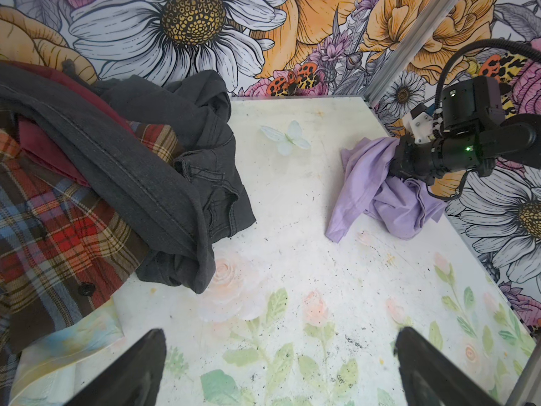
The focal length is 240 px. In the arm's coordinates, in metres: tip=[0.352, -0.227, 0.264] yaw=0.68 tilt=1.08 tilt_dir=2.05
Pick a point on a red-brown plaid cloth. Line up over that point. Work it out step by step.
Red-brown plaid cloth: at (45, 250)
Spot straight below the gripper: (209, 366)
Gap right in the image ≈ -0.160 m
Gap up in the image ≈ 0.078 m
Image right, in the arm's axes = (cos(yaw), sin(yaw)) = (cos(0.68), sin(0.68)) = (0.778, 0.629)
Image up, in the arm's axes = (-sin(yaw), cos(yaw)) = (-0.629, 0.778)
Move = gap right × image right + gap up × image up = -0.160 × (0.778, 0.629) + 0.078 × (-0.629, 0.778) = (-0.174, -0.040) m
New position = tip + move = (0.352, -0.227) + (-0.174, -0.040) = (0.178, -0.267) m
Length of the move = √((-0.174)² + (-0.040)²) = 0.179 m
Lined up before moving (within 0.02 m)? 0.179 ≥ 0.02, so no
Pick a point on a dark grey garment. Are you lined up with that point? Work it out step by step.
Dark grey garment: at (152, 195)
Spot straight below the gripper: (209, 366)
Gap right in the image ≈ -0.086 m
Gap up in the image ≈ 0.129 m
Image right, in the arm's axes = (cos(yaw), sin(yaw)) = (cos(0.68), sin(0.68)) = (0.778, 0.629)
Image up, in the arm's axes = (-sin(yaw), cos(yaw)) = (-0.629, 0.778)
Move = gap right × image right + gap up × image up = -0.086 × (0.778, 0.629) + 0.129 × (-0.629, 0.778) = (-0.148, 0.046) m
New position = tip + move = (0.352, -0.227) + (-0.148, 0.046) = (0.204, -0.181) m
Length of the move = √((-0.148)² + 0.046²) = 0.155 m
Lined up (within 0.02 m)? 0.155 ≥ 0.02, so no
